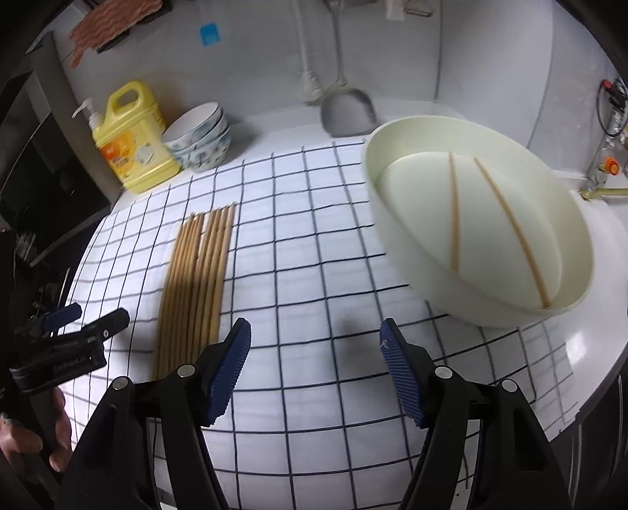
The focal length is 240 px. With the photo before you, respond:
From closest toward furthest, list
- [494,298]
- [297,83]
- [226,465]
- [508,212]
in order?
[494,298], [226,465], [508,212], [297,83]

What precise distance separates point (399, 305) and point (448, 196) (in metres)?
0.147

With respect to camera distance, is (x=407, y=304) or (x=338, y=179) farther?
(x=338, y=179)

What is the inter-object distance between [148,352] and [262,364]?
0.459ft

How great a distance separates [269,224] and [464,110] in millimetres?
423

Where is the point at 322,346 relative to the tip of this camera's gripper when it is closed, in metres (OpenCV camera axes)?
(0.005, 0.032, 0.072)

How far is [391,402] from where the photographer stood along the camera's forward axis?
166 millimetres

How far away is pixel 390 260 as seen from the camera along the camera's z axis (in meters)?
0.231

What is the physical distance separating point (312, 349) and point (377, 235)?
0.138 metres

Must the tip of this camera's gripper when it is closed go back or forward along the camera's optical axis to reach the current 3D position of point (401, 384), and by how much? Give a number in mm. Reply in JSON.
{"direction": "back", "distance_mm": 48}

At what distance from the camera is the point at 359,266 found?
239 mm

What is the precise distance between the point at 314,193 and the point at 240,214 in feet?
0.329

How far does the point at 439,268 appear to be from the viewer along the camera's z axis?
0.141 m

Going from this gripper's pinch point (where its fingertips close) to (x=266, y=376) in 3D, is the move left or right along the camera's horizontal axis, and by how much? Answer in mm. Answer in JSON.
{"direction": "left", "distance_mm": 43}

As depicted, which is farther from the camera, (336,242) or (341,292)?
(336,242)

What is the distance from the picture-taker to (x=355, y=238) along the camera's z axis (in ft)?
0.846

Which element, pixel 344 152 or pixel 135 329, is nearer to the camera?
pixel 135 329

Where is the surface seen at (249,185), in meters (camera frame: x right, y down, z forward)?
(-0.096, -0.119, 0.328)

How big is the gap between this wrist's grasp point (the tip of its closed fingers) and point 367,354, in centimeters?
8.5

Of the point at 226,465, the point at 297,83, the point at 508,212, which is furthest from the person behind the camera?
the point at 297,83

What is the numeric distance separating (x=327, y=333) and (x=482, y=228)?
7.86 inches

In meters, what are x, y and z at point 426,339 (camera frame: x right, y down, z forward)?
(0.099, 0.063, 0.192)

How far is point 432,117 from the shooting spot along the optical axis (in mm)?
255

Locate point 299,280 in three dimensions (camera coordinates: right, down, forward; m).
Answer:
(-0.016, 0.013, 0.239)

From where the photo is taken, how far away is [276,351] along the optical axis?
0.666 feet

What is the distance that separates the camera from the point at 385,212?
0.167m

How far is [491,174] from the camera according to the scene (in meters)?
0.261
